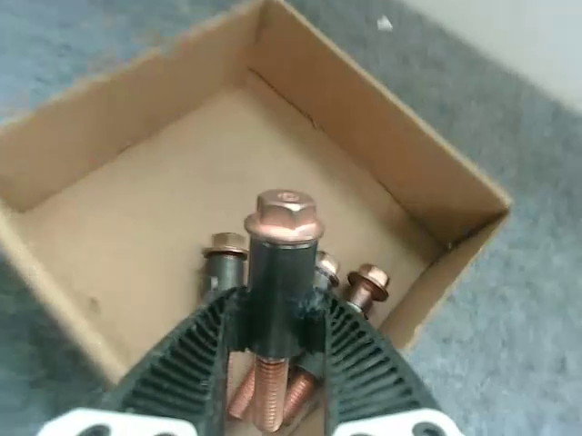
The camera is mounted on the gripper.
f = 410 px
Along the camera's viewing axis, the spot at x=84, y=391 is 158 mm out.
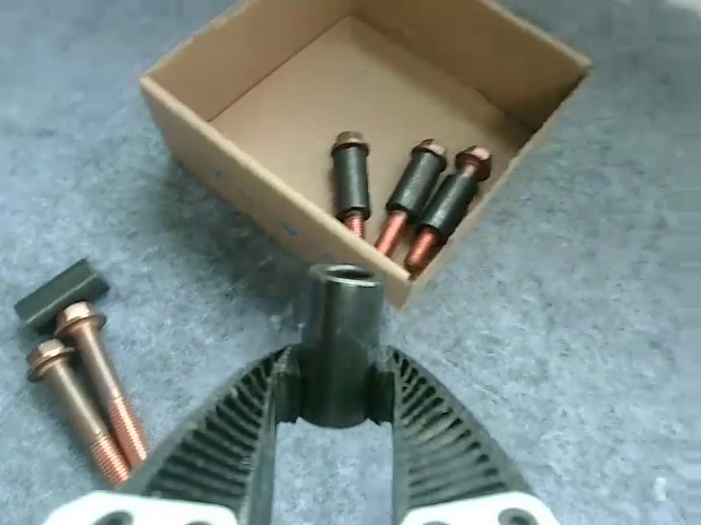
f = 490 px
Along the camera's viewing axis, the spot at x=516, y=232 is 257 mm out.
